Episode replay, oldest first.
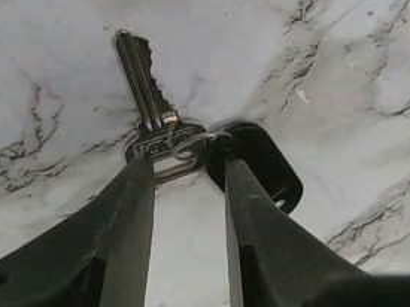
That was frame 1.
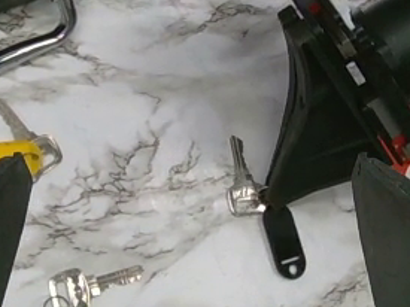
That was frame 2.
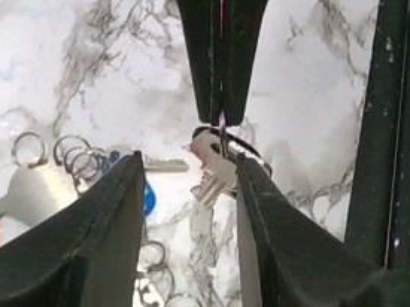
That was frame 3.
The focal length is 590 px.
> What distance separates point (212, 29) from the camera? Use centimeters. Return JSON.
{"estimate_cm": 12.8}
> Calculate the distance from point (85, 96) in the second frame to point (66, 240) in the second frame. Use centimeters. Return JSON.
{"estimate_cm": 8.9}
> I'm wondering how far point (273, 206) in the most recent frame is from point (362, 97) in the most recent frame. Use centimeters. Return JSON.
{"estimate_cm": 32.2}
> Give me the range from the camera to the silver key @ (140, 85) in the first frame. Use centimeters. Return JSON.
{"estimate_cm": 15.6}
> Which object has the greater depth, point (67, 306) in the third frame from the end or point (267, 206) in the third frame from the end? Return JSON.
{"estimate": "point (267, 206) in the third frame from the end"}
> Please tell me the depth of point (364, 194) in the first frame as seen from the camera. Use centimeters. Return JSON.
{"estimate_cm": 21.4}
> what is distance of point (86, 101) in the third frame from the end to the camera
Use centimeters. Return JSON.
{"estimate_cm": 15.5}
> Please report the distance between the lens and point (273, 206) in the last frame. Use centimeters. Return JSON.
{"estimate_cm": 11.1}
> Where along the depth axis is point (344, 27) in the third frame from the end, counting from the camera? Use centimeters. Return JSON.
{"estimate_cm": 16.4}
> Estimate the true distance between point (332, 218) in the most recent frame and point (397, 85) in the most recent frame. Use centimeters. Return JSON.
{"estimate_cm": 12.5}
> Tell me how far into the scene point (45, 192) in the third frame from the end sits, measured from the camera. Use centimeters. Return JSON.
{"estimate_cm": 17.0}
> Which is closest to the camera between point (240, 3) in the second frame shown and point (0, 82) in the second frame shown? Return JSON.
{"estimate": "point (0, 82) in the second frame shown"}
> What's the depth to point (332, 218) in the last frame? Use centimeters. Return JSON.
{"estimate_cm": 36.5}
